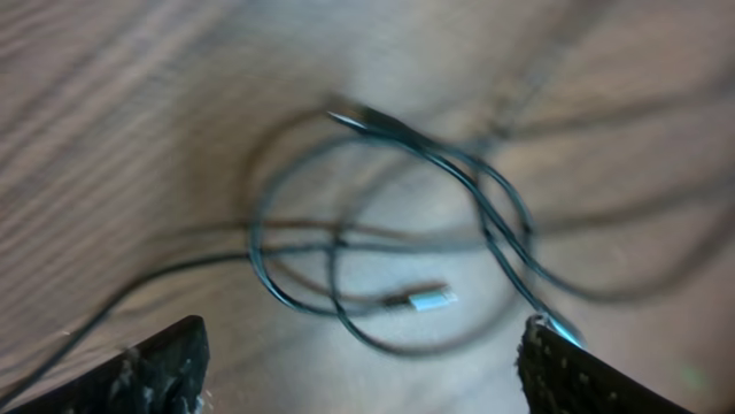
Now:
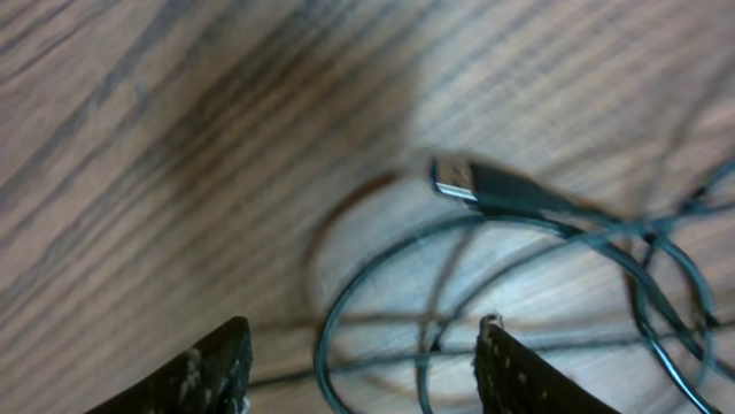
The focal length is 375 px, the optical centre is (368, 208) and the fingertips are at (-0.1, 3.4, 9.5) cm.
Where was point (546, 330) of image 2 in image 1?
[419, 237]
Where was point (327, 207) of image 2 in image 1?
[263, 134]
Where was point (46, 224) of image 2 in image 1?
[58, 133]
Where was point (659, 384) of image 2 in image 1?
[505, 286]
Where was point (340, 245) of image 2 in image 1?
[272, 163]
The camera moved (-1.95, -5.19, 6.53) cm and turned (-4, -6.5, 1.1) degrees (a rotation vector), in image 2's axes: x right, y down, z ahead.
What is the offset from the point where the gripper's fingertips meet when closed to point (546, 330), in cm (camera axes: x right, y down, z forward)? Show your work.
Same point in image 1: (419, 237)
Lens distortion: small
With the camera's turn undone = (419, 237) rotated by (4, 6.5, -1.1) degrees = (463, 210)
Shift in y = 210 - 330 = -120 px
Pixels from centre = 210 - 208 = 2 px
Depth = (focal length × move down - pixels from centre × move ahead) / shift = (375 × (-5.19) - 2 × 6.53) / (-120) = (-1946.25 - 13.06) / (-120) = -1959.31 / (-120) = 16.3 cm
Right of the camera = (x - centre x) × depth / focal length = (546 - 368) × 16.3 / 375 = 7.7 cm
Down from the camera = (y - centre y) × depth / focal length = (330 - 208) × 16.3 / 375 = 5.3 cm
Offset = (right, down, depth) - fingertips = (7.7, 5.3, 16.3) - (-0.1, 3.4, 9.5) = (7.8, 1.9, 6.8) cm
Between the fingers? no
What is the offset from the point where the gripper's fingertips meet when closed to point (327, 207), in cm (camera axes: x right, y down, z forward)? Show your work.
Same point in image 1: (263, 134)
Lens distortion: small
With the camera's turn undone = (263, 134) rotated by (4, 6.5, -1.1) degrees = (305, 110)
Shift in y = 110 - 207 = -97 px
Pixels from centre = 110 - 208 = -98 px
Depth = (focal length × move down - pixels from centre × move ahead) / shift = (375 × (-5.19) - (-98) × 6.53) / (-97) = (-1946.25 - (-639.94)) / (-97) = -1306.31 / (-97) = 13.5 cm
Right of the camera = (x - centre x) × depth / focal length = (327 - 368) × 13.5 / 375 = -1.5 cm
Down from the camera = (y - centre y) × depth / focal length = (207 - 208) × 13.5 / 375 = 0.0 cm
Offset = (right, down, depth) - fingertips = (-1.5, 0.0, 13.5) - (-0.1, 3.4, 9.5) = (-1.4, -3.4, 4.0) cm
Between the fingers? no
